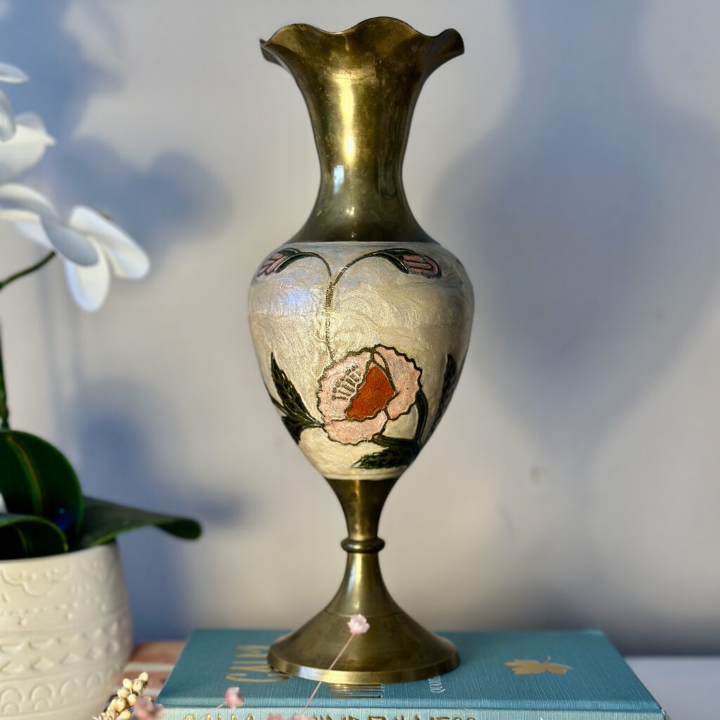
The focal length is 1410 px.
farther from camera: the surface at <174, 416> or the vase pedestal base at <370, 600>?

surface at <174, 416>

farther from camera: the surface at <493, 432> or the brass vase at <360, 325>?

surface at <493, 432>

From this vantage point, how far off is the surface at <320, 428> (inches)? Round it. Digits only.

22

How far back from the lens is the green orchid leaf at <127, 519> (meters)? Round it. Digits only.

0.62

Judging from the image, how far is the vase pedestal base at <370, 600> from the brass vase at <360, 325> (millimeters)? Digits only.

123

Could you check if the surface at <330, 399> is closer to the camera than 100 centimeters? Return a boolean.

true

